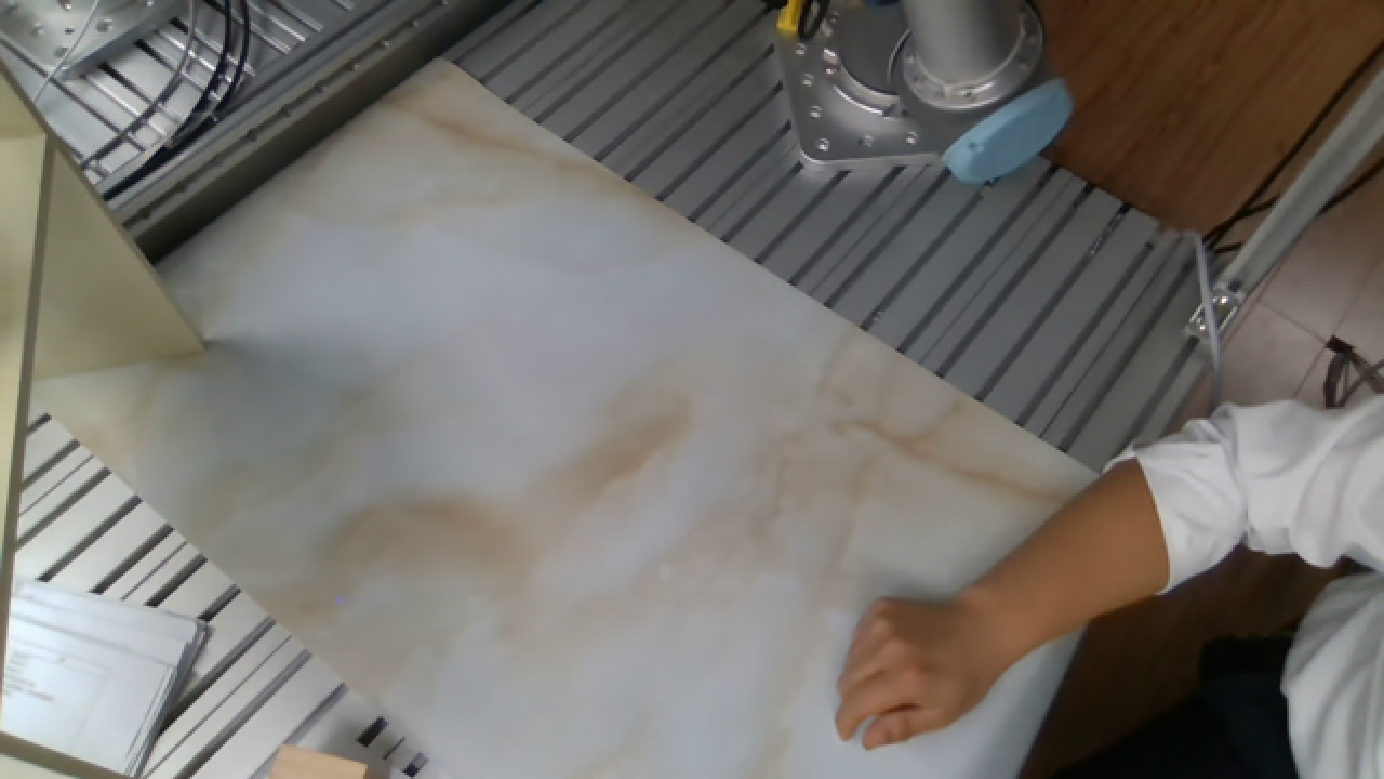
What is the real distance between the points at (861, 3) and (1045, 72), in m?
0.191
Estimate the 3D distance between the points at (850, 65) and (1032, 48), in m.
0.224
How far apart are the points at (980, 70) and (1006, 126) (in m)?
0.066
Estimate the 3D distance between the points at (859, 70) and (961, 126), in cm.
17.7
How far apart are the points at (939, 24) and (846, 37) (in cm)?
26.0
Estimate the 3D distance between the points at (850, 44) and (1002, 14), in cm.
25.7
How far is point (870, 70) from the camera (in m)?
0.980
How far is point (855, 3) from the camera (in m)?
0.947
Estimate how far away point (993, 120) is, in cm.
83.6
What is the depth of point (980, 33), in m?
0.751
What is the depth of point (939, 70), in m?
0.798
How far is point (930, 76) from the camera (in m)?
0.815
